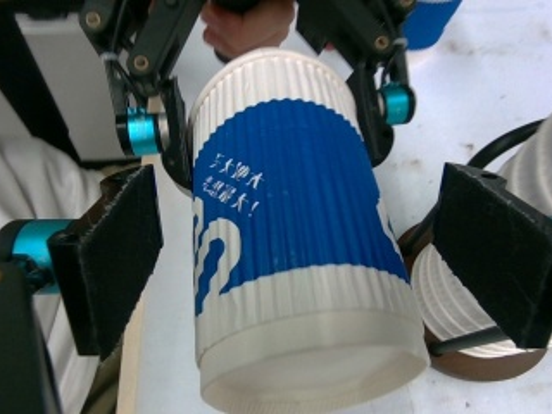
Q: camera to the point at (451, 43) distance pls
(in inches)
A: 14.6 inches
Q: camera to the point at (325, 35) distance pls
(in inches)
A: 6.2 inches
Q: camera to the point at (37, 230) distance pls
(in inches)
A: 3.1 inches
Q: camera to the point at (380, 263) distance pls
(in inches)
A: 3.4 inches
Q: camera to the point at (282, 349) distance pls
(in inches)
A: 2.9 inches
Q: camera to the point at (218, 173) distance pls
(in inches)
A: 4.1 inches
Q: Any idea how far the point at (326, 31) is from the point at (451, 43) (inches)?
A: 11.0 inches
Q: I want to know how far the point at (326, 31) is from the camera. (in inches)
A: 6.1 inches
